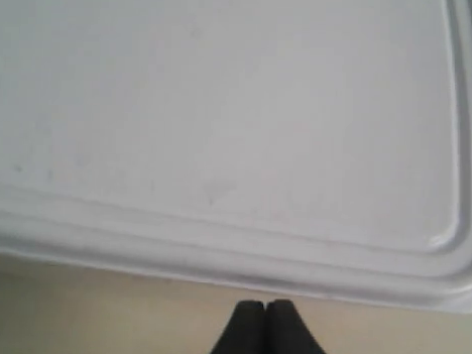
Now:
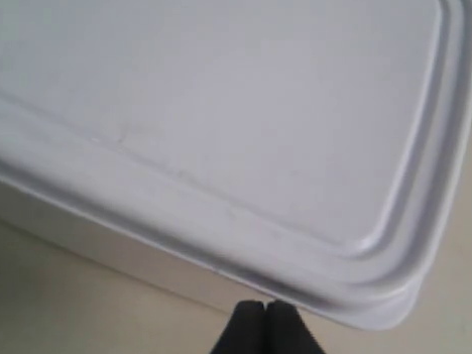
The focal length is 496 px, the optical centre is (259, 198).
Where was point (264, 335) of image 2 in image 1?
on the gripper
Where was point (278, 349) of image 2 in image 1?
on the gripper
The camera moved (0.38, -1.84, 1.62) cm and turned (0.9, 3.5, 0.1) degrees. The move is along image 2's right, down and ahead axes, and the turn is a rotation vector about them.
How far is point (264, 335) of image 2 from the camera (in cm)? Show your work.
Same point in image 1: it moves with the camera, so can't triangulate
Depth ≈ 9.8 cm
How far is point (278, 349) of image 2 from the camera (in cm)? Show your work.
Same point in image 1: it moves with the camera, so can't triangulate
Depth ≈ 9.2 cm
